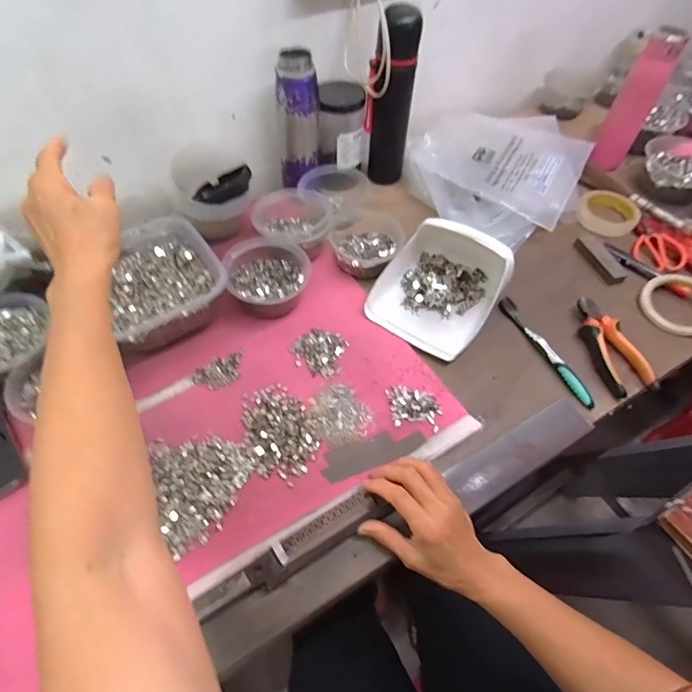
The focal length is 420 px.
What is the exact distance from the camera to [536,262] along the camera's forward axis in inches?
26.53

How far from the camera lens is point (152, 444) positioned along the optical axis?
47.1 centimetres

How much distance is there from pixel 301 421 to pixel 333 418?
0.124 ft

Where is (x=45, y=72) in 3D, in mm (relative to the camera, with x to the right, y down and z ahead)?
(-368, -334, 512)

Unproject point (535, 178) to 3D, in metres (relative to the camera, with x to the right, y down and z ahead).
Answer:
(0.333, -0.295, 0.754)

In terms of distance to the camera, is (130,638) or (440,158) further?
(440,158)

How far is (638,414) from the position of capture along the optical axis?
1.337 meters

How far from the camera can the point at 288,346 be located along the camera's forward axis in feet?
1.827

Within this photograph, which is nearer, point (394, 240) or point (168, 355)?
point (168, 355)

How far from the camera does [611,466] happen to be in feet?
2.979

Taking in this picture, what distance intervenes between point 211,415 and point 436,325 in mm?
318

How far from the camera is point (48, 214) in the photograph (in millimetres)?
326

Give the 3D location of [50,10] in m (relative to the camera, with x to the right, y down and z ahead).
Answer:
(-0.339, -0.384, 0.481)

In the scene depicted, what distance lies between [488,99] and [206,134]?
69.5cm

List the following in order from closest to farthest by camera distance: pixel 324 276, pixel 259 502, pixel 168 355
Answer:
pixel 259 502 → pixel 168 355 → pixel 324 276

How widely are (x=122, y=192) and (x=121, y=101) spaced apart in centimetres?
12.2

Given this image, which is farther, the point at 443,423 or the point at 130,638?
the point at 443,423

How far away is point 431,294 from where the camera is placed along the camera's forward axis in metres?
0.603

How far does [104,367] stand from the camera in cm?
29.5

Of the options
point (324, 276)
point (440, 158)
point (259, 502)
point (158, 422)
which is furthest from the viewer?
point (440, 158)

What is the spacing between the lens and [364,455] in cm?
47.8

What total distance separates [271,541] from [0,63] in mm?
623

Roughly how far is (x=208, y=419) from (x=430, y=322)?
0.319m
